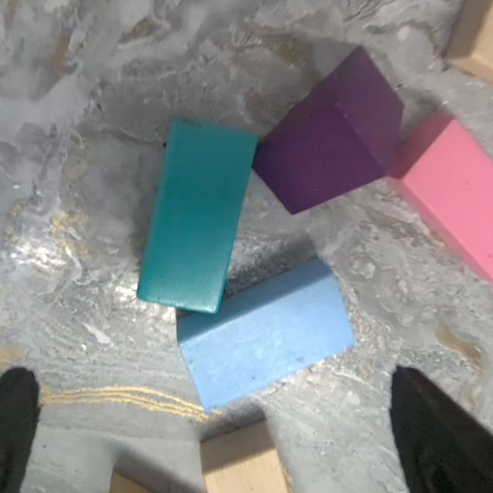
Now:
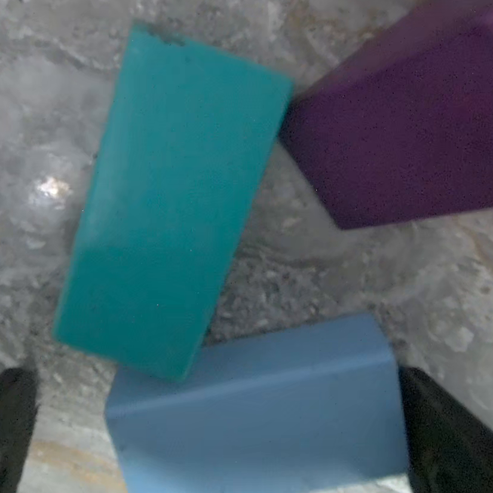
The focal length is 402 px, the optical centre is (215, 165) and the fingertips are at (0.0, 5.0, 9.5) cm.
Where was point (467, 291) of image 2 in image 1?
[367, 240]
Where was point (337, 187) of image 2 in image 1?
[285, 190]
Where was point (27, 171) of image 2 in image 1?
[107, 206]
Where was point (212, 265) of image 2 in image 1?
[226, 240]
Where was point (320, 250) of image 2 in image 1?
[281, 228]
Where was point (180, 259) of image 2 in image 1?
[208, 239]
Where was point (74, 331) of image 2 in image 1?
[150, 292]
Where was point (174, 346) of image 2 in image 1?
[209, 291]
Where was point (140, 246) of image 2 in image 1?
[185, 235]
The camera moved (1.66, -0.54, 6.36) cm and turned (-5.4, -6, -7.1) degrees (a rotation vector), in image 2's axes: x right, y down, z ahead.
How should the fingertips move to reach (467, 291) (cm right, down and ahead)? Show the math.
In image 1: (367, 240)
Lens distortion: small
With the camera's turn undone = (367, 240) rotated by (5.4, 6, 7.1) degrees = (406, 225)
Parallax in y = 225 - 291 = -66 px
Pixels from centre = 225 - 165 = 60 px
Depth = (focal length * move down - pixels from centre * move ahead) / parallax = (402 * (-0.54) - 60 * 6.36) / (-66) = (-217.08 - 381.6) / (-66) = -598.68 / (-66) = 9.1 cm
Right of the camera = (x - centre x) * depth / focal length = (467 - 215) * 9.1 / 402 = 5.7 cm
Down from the camera = (y - centre y) * depth / focal length = (291 - 165) * 9.1 / 402 = 2.9 cm
From the fingertips = (right, down, depth) - fingertips = (5.7, 2.9, 9.1) - (0.0, 5.0, 9.5) = (5.7, -2.1, -0.4) cm
Between the fingers? no
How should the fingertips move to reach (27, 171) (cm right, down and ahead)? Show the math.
In image 1: (107, 206)
Lens distortion: small
With the camera's turn undone = (107, 206) rotated by (5.4, 6, 7.1) degrees = (150, 157)
Parallax in x = 150 - 27 = 123 px
Pixels from centre = 150 - 215 = -65 px
Depth = (focal length * move right - pixels from centre * move ahead) / parallax = (402 * 1.66 - (-65) * 6.36) / 123 = (667.32 - (-413.4)) / 123 = 1080.72 / 123 = 8.8 cm
Right of the camera = (x - centre x) * depth / focal length = (27 - 215) * 8.8 / 402 = -4.1 cm
Down from the camera = (y - centre y) * depth / focal length = (171 - 165) * 8.8 / 402 = 0.1 cm
From the fingertips = (right, down, depth) - fingertips = (-4.1, 0.1, 8.8) - (0.0, 5.0, 9.5) = (-4.1, -4.9, -0.7) cm
Between the fingers? no
